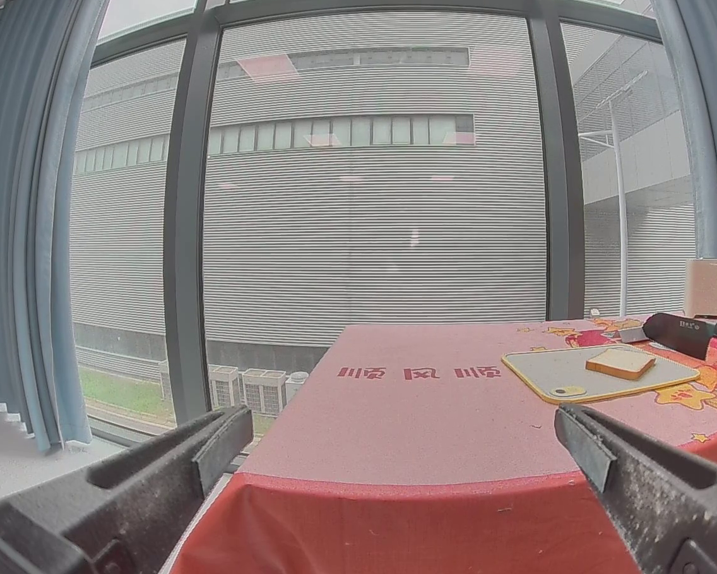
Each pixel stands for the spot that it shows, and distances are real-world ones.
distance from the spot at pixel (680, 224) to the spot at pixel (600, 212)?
about 42.8 cm
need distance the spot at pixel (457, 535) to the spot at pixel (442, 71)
about 138.1 cm
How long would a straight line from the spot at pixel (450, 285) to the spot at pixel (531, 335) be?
about 56.1 cm
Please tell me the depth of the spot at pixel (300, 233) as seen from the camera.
about 123.5 cm
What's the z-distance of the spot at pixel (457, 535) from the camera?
about 21.0 cm
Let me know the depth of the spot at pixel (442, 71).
about 110.1 cm
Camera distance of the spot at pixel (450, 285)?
about 118.3 cm
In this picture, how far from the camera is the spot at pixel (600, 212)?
about 104.9 cm
